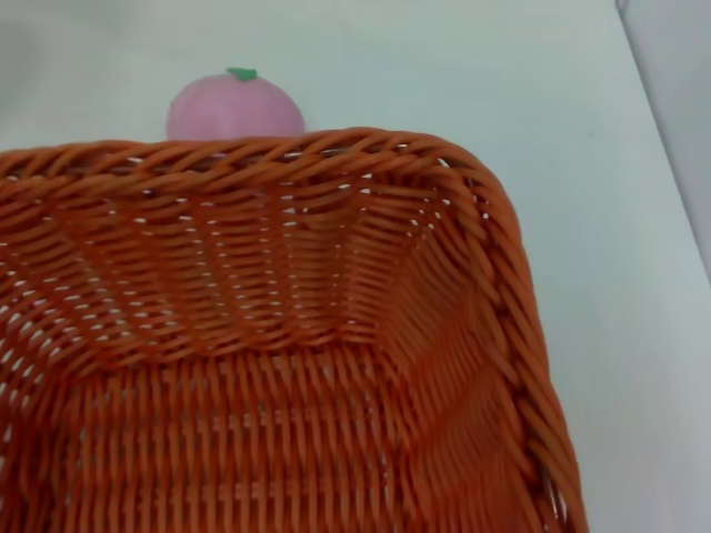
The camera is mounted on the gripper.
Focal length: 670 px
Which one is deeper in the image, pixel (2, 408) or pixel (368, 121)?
Pixel (368, 121) is the farther one.
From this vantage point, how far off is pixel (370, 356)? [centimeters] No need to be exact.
The depth is 32 cm.
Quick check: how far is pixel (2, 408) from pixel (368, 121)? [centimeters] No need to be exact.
My estimate is 24 cm.
